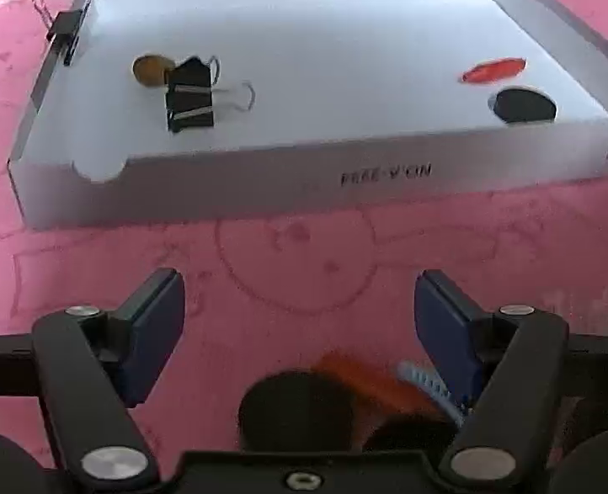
(1) What's the distance between the spot at pixel column 92, row 17 and the spot at pixel column 279, row 50, in centimeters? Round it. Use a full sentence.
Solution: Going straight from the spot at pixel column 92, row 17 to the spot at pixel column 279, row 50 covers 14 centimetres.
(2) Measure how far the spot at pixel column 598, row 7 and the spot at pixel column 56, row 62 are from each other. (Unit: centimeters) Round it. Use a full sentence.
Solution: Taking depth into account, the spot at pixel column 598, row 7 and the spot at pixel column 56, row 62 are 41 centimetres apart.
(3) Which is the more faraway one, the spot at pixel column 598, row 7 or the spot at pixel column 56, row 62? Use a full sentence.
Solution: Between the spot at pixel column 598, row 7 and the spot at pixel column 56, row 62, the object deeper in the scene is the spot at pixel column 598, row 7.
(4) What depth would a depth sensor at the camera report for the spot at pixel column 323, row 1, in centimeters? Round it. Use a full sentence.
Solution: The camera sees the spot at pixel column 323, row 1 at a depth of 41 centimetres.
